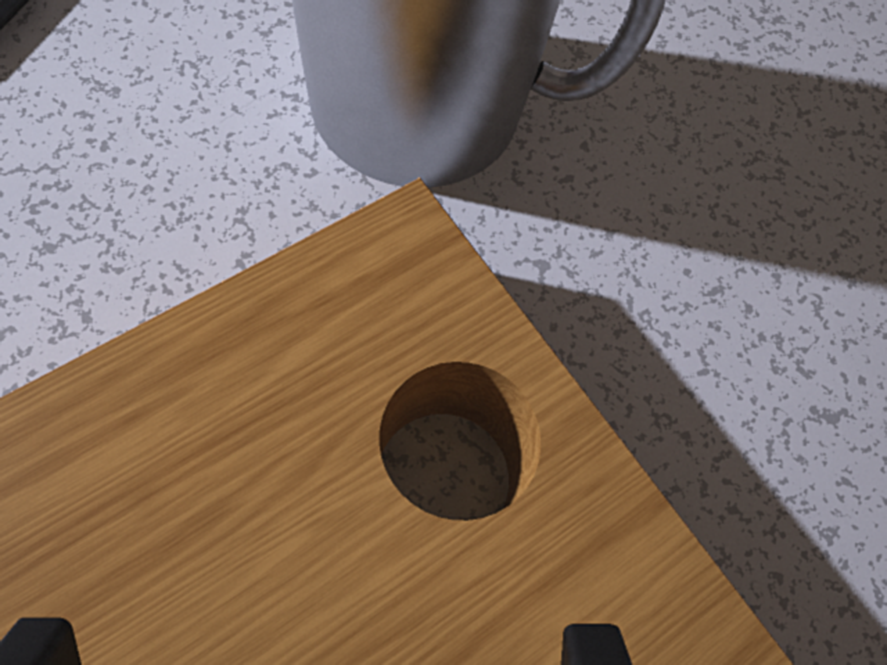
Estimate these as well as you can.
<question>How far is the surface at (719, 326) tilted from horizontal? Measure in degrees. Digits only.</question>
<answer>0</answer>
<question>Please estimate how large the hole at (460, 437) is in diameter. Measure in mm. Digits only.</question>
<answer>40</answer>
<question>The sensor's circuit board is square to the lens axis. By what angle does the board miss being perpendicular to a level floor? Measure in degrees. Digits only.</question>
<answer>67</answer>
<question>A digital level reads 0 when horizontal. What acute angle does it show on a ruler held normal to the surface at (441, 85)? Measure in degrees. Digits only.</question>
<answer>1</answer>
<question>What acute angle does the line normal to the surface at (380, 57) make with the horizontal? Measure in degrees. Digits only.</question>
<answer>1</answer>
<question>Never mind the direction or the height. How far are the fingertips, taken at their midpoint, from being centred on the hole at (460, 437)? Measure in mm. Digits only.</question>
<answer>56</answer>
